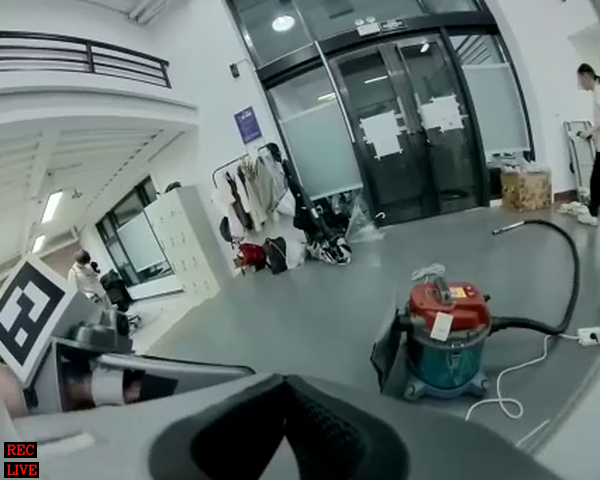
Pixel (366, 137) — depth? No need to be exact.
~2.8 metres
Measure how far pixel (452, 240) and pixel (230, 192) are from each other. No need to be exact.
~2.7 metres
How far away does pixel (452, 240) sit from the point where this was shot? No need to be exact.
~2.0 metres
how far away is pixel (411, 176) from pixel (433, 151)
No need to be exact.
~0.5 metres
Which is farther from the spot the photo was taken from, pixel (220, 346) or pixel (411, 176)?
Pixel (411, 176)
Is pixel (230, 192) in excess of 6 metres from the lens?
No
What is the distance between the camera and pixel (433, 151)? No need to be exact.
~2.6 metres
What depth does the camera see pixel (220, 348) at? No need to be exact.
~1.5 metres
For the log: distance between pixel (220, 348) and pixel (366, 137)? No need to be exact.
~3.0 metres
